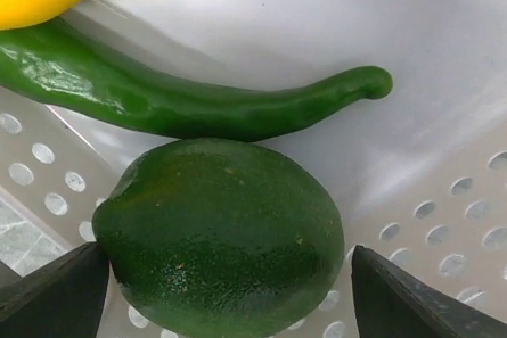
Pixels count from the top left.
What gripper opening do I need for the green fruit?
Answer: The green fruit: about 6.9 centimetres.
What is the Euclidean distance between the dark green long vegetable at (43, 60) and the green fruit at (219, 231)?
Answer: Roughly 7.4 centimetres.
